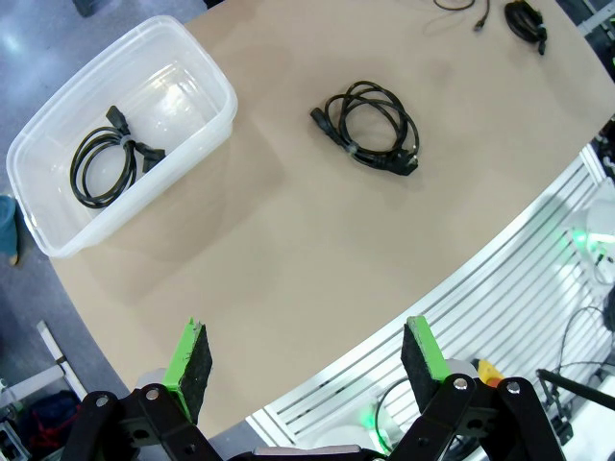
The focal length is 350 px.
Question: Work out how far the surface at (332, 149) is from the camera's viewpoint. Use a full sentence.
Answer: The z-distance from the camera to the surface at (332, 149) is 19.8 in.

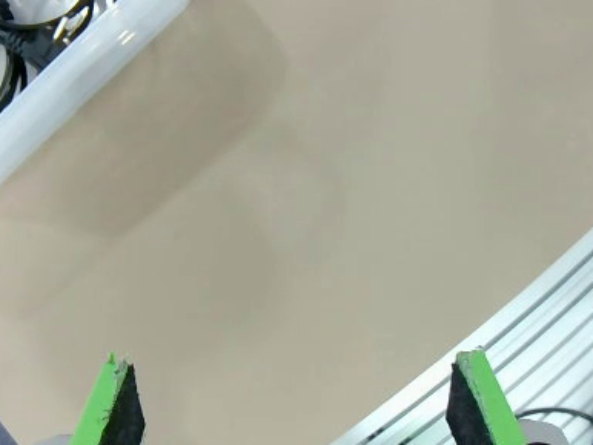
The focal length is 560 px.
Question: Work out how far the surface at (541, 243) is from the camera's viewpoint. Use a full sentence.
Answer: The z-distance from the camera to the surface at (541, 243) is 17.3 in.

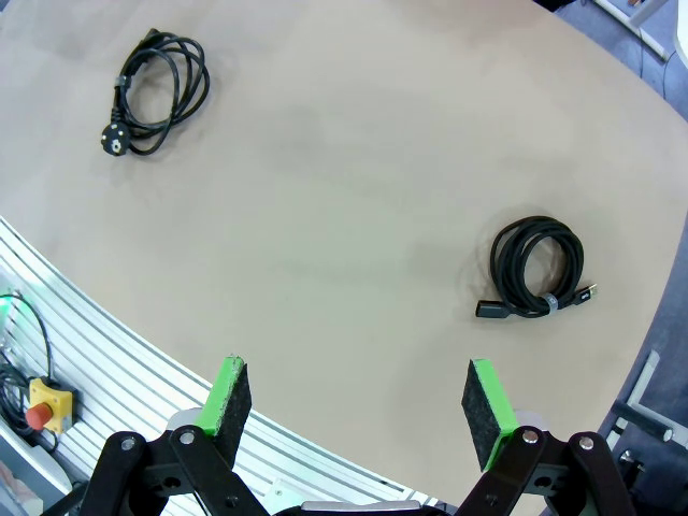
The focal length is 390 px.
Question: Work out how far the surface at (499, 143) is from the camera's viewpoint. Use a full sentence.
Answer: The z-distance from the camera to the surface at (499, 143) is 15.0 in.

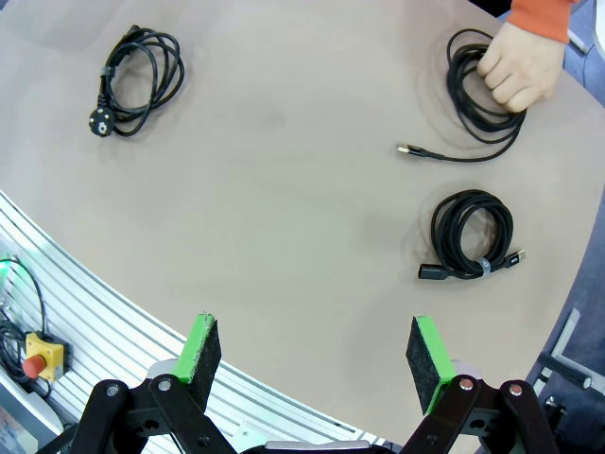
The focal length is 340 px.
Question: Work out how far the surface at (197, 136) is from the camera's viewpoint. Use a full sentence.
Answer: The z-distance from the camera to the surface at (197, 136) is 15.3 in.

